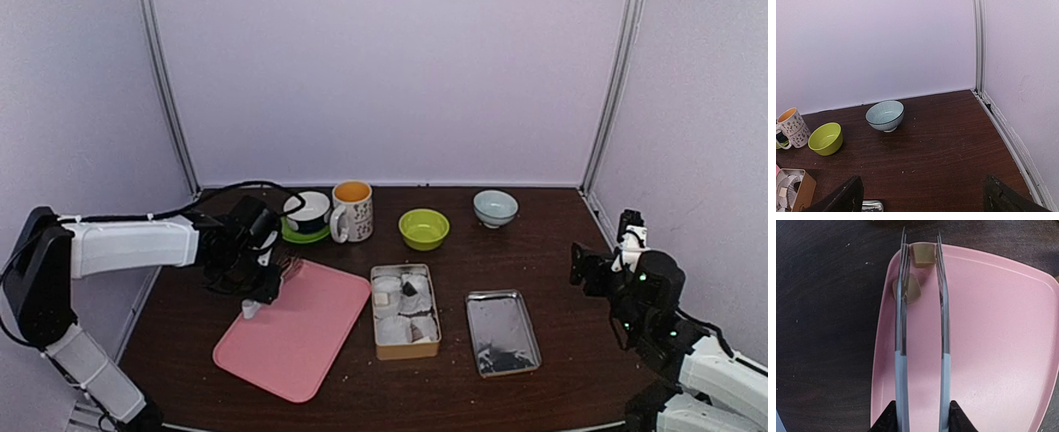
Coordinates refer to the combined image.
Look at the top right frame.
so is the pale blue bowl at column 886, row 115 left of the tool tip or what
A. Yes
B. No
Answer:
A
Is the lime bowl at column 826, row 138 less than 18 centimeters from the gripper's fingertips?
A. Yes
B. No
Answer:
B
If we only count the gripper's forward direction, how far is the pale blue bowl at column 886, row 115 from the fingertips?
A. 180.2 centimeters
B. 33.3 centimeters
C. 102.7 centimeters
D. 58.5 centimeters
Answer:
B
